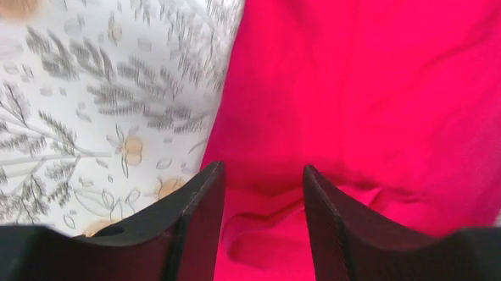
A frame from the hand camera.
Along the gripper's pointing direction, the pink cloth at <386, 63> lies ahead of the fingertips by 8 cm.
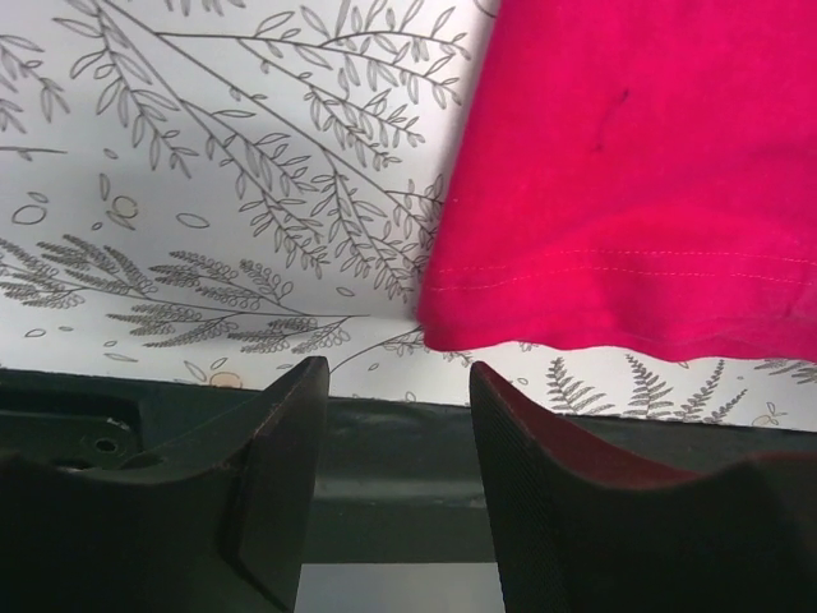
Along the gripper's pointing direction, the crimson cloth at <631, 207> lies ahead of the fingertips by 3 cm.
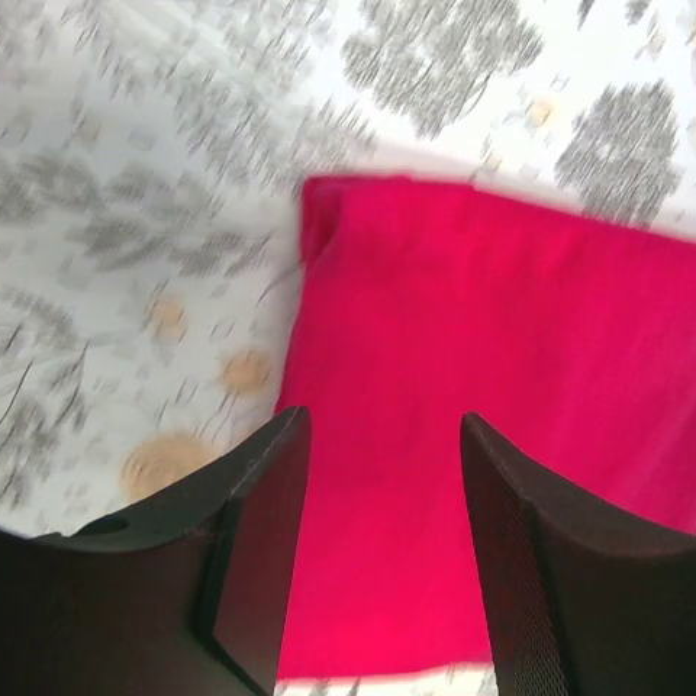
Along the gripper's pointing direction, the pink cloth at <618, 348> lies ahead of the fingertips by 7 cm.
